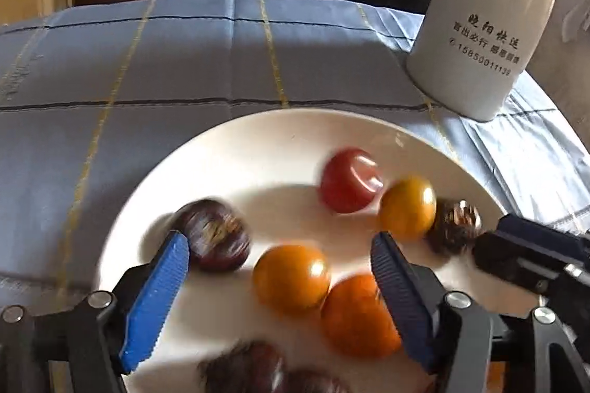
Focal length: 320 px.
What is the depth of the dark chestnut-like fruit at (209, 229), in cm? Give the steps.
Real size ≈ 4.1 cm
Edges: (193, 202), (233, 271)
Size in the image = sqrt((233 - 193)^2 + (271 - 202)^2) = 80 px
Depth = focal length * real size / size in the image = 320 * 4.1 / 80 = 16.4 cm
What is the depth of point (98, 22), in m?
0.34
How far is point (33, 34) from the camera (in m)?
0.31
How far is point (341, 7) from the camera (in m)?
0.46
